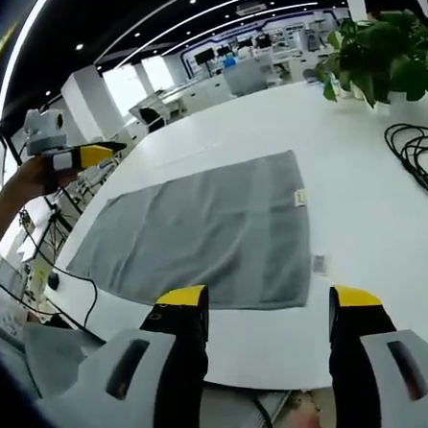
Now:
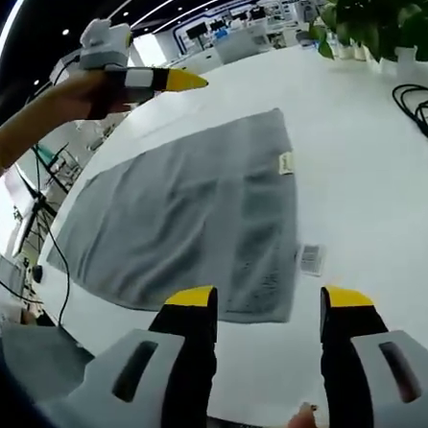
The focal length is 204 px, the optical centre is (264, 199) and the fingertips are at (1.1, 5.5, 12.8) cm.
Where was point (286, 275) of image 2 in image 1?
[304, 275]
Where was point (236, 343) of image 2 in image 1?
[264, 325]
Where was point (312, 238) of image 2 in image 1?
[321, 250]
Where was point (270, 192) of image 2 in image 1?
[289, 219]
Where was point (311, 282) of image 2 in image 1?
[321, 279]
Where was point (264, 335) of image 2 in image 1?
[286, 318]
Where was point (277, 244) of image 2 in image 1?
[297, 255]
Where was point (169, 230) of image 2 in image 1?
[208, 247]
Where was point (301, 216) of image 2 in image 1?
[313, 235]
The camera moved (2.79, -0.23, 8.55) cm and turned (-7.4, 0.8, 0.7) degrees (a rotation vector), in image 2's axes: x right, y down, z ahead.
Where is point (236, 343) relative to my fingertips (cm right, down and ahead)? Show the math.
Same point in image 1: (264, 325)
Lens distortion: too large to triangulate
Depth: about 14.0 cm
Right of the camera: about -2.3 cm
Down from the camera: about 12.1 cm
Offset = (right, down, depth) - fingertips = (-2.3, 12.1, 14.0) - (1.1, 5.5, 12.8) = (-3.4, 6.6, 1.2) cm
If I closed now, would that point be between the fingertips? no
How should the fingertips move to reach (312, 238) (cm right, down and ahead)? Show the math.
Same point in image 1: (321, 250)
Lens distortion: too large to triangulate
Depth: about 18.3 cm
Right of the camera = (x - centre x) * depth / focal length = (312 - 264) * 18.3 / 204 = 4.3 cm
Down from the camera = (y - centre y) * depth / focal length = (238 - 199) * 18.3 / 204 = 3.5 cm
Offset = (right, down, depth) - fingertips = (4.3, 3.5, 18.3) - (1.1, 5.5, 12.8) = (3.2, -2.0, 5.5) cm
If I closed now, would that point be between the fingertips? no
